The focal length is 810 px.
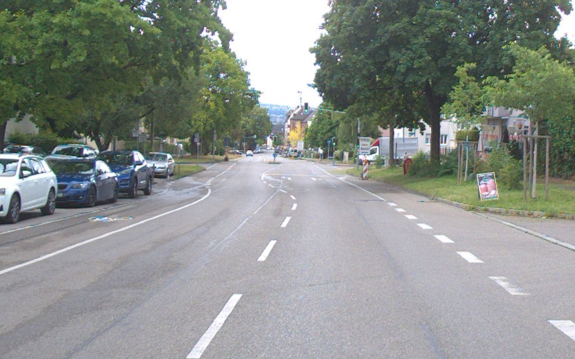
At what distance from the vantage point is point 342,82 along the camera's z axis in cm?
4238

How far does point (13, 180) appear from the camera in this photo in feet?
61.5

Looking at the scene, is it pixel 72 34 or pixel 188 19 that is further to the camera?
pixel 188 19

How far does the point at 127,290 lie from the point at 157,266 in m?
2.10

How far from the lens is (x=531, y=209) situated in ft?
70.7

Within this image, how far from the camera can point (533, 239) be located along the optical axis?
15529 mm

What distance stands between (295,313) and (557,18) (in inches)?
1541

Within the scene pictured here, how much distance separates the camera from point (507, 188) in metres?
28.6

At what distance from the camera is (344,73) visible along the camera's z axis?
42.2 metres

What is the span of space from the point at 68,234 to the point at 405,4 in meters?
29.9

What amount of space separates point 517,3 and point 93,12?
2258 cm

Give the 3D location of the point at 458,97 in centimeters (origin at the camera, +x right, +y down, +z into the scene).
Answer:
(750, -343, 3528)

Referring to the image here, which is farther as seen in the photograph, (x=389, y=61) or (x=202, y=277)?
(x=389, y=61)

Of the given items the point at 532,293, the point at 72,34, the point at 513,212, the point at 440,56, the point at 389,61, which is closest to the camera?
the point at 532,293

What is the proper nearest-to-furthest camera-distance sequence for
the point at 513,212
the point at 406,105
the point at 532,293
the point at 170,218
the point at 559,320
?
1. the point at 559,320
2. the point at 532,293
3. the point at 170,218
4. the point at 513,212
5. the point at 406,105

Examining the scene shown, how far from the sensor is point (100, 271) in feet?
37.3

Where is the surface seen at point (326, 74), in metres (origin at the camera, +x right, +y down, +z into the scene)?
(2.13, -5.45, 44.30)

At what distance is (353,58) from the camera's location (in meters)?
41.7

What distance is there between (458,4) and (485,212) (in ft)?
72.0

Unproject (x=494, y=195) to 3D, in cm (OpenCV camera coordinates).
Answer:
(643, 50, 2489)

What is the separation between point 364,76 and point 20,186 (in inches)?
1159

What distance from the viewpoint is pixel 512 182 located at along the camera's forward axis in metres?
28.9

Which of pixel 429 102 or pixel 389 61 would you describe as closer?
pixel 389 61
